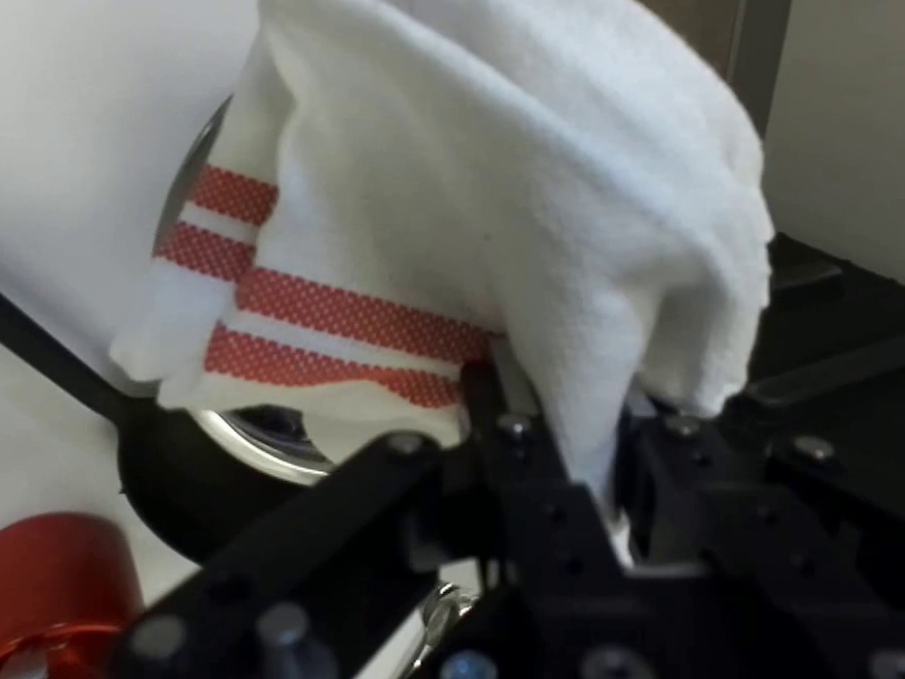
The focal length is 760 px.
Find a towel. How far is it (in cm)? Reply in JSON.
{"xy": [479, 180], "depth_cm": 13.8}
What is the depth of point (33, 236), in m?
0.313
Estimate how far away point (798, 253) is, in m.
1.181
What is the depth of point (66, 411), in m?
0.350
